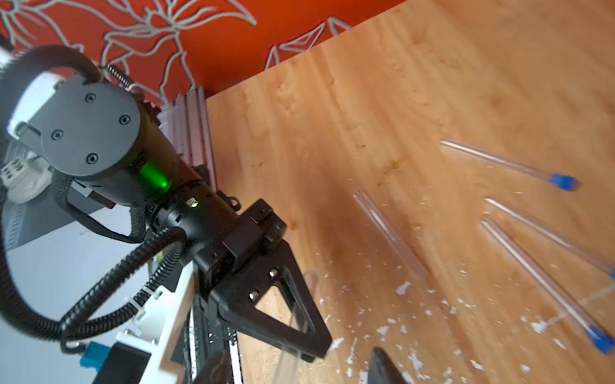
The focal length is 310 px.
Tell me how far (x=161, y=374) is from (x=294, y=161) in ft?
1.270

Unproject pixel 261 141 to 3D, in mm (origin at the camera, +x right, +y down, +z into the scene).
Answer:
(-87, -88, 575)

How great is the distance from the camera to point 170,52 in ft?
2.050

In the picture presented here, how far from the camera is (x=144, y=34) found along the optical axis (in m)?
0.583

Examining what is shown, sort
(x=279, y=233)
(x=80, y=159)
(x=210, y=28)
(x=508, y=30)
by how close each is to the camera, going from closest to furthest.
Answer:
(x=80, y=159)
(x=279, y=233)
(x=508, y=30)
(x=210, y=28)

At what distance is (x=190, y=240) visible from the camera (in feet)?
0.722

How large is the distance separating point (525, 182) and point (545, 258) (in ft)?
0.307

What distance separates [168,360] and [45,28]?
2.047ft

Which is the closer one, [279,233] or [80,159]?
[80,159]

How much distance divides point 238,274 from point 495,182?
37.0 cm

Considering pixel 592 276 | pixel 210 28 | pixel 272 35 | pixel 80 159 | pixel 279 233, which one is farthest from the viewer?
pixel 272 35

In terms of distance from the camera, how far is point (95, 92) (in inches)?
7.62

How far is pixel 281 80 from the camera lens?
24.94 inches

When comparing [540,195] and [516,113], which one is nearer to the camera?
[540,195]

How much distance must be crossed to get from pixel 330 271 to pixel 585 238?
0.987 feet

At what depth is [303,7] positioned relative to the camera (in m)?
0.633

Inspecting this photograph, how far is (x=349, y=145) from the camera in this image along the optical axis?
1.691 ft

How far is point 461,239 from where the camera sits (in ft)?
1.328

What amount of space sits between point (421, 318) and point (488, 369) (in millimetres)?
78

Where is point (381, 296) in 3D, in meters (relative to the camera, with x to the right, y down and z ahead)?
(0.093, 0.123, 0.400)

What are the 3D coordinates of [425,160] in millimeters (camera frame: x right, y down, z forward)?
(174, -45, 467)

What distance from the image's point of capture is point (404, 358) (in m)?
0.364

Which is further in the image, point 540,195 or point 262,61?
point 262,61
